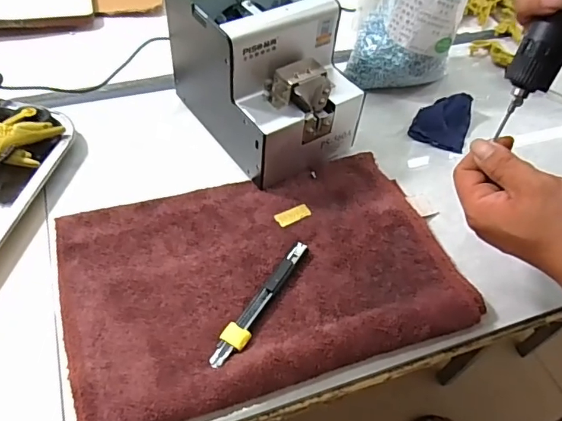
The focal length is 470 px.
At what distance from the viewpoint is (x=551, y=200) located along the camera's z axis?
334 mm

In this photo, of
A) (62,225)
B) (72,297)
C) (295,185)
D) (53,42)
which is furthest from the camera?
(53,42)

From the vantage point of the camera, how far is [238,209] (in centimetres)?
46.2

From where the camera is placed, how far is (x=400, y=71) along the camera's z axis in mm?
572

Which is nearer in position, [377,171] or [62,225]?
[62,225]

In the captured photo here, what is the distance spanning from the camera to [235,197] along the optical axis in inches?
18.55

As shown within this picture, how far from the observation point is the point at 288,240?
0.44 metres

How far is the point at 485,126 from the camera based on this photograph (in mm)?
586

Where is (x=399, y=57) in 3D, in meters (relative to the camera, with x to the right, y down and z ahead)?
(0.139, -0.180, 0.560)

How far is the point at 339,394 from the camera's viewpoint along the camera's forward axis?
38.2 centimetres

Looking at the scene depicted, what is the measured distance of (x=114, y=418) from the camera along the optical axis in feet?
1.07

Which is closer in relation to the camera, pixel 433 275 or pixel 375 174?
pixel 433 275

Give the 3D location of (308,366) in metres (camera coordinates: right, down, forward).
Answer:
(0.021, 0.121, 0.363)

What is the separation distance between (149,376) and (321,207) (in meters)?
0.23

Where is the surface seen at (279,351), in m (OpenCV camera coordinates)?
(-0.001, 0.110, 0.366)

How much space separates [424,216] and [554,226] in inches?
6.02

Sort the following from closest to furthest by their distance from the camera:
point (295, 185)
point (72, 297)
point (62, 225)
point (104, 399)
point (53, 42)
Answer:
point (104, 399), point (72, 297), point (62, 225), point (295, 185), point (53, 42)

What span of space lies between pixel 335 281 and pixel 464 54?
1.401 feet

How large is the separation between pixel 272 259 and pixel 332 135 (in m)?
0.15

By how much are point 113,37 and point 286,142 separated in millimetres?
366

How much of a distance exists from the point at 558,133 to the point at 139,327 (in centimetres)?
54.4

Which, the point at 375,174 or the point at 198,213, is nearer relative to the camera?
the point at 198,213

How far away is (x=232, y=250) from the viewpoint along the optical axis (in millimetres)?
435
